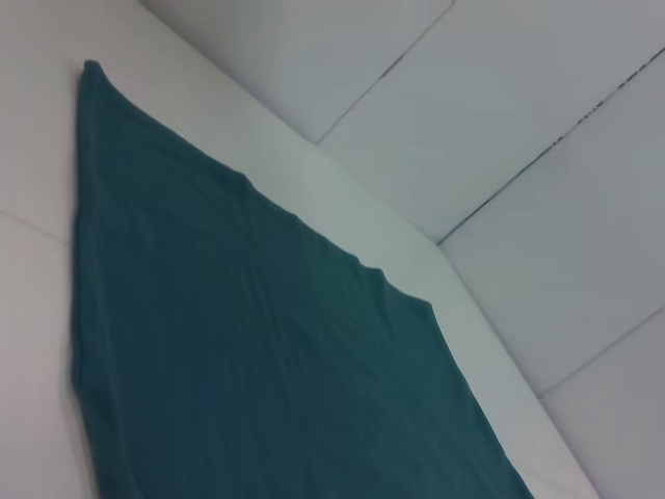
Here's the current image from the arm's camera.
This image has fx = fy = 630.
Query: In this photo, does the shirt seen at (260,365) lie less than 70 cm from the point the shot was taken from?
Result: Yes.
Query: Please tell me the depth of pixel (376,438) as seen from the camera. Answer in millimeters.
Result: 491 mm, roughly.
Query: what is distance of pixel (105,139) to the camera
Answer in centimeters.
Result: Roughly 48.9 cm.
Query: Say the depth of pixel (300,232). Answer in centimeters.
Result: Maybe 68.9 cm.
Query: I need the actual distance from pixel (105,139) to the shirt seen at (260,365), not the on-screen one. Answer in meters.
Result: Straight line: 0.213 m.
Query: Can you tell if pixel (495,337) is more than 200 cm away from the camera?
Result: No.
